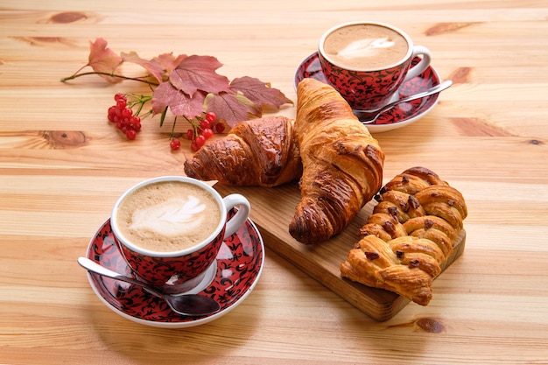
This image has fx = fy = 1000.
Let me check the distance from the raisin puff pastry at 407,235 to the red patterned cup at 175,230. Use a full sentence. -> The distance separating the raisin puff pastry at 407,235 and the red patterned cup at 175,230 is roughly 19.5 centimetres.
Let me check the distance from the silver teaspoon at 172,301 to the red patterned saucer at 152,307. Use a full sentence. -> The distance separating the silver teaspoon at 172,301 and the red patterned saucer at 152,307 is roughly 2.0 centimetres.
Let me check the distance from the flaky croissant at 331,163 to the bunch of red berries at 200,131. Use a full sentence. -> The distance separating the flaky croissant at 331,163 and the bunch of red berries at 200,131 is roughly 21.3 centimetres.
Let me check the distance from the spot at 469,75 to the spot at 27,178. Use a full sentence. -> The distance separating the spot at 469,75 and the spot at 27,178 is roughly 50.3 centimetres.
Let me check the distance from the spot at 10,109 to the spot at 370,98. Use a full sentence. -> The distance separating the spot at 10,109 and the spot at 370,98 is roughly 39.7 centimetres.
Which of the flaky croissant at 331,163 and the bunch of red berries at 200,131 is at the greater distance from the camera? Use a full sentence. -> Of the pair the flaky croissant at 331,163 and the bunch of red berries at 200,131, the one farther out is the bunch of red berries.
